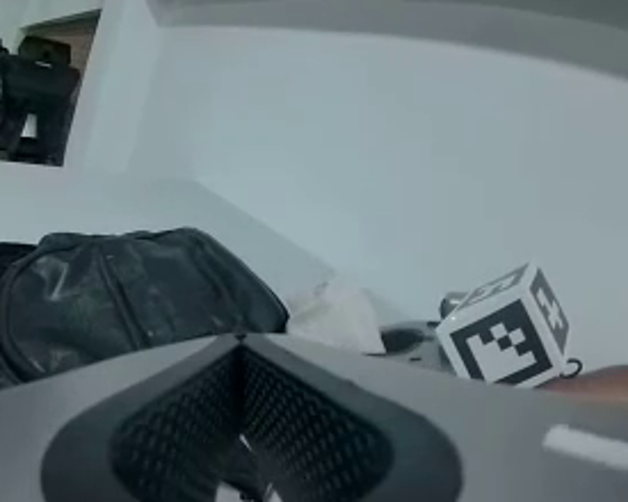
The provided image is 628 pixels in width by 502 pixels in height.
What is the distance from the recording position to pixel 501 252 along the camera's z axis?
0.67 meters

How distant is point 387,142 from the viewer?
77.7cm

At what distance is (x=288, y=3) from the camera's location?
87.3 cm

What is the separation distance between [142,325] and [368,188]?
0.62 metres

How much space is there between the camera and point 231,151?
3.461 ft

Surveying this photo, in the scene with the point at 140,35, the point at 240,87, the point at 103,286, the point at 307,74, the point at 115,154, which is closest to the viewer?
the point at 103,286

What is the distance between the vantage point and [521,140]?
625 mm

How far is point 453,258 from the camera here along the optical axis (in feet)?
2.38

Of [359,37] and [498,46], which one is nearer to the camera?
[498,46]

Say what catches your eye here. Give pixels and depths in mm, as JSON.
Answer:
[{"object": "cloth", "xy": [339, 318], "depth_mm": 314}, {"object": "backpack", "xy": [92, 300], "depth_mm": 318}]

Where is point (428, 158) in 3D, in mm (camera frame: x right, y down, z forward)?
(252, -191, 731)

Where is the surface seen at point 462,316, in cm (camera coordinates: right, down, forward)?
(9.8, 4.5, 23.3)

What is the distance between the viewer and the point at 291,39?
88.4 cm

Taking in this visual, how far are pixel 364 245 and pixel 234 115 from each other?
23.74 inches

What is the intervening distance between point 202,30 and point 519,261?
1.28 meters

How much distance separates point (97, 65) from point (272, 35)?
41.25 inches

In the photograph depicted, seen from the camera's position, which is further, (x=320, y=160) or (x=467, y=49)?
(x=320, y=160)

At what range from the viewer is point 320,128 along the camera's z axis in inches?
34.10
